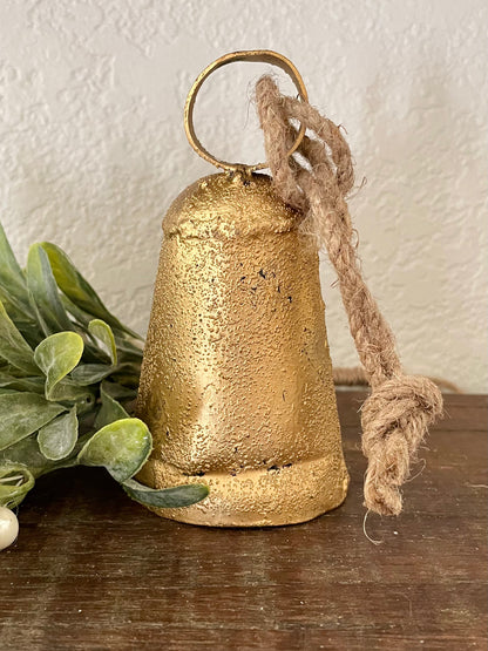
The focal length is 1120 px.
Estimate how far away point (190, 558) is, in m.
0.334
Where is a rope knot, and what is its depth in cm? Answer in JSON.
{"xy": [365, 319], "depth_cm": 34.2}
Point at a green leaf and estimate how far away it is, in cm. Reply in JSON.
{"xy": [79, 287], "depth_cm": 40.8}
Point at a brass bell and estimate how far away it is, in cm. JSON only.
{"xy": [239, 353], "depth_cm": 35.2}
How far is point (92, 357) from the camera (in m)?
0.397
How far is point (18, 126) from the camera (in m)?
0.464
